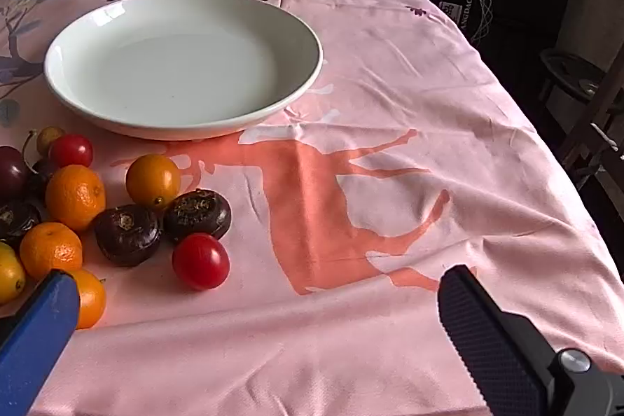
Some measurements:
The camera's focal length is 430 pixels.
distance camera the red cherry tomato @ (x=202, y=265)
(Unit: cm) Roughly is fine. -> about 23 cm
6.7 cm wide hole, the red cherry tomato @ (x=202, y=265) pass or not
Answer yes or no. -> yes
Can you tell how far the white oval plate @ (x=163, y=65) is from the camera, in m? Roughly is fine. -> about 0.40 m
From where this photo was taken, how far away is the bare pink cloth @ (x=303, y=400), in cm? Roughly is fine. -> about 18 cm
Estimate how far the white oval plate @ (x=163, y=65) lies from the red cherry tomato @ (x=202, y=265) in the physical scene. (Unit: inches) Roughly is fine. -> about 9 in
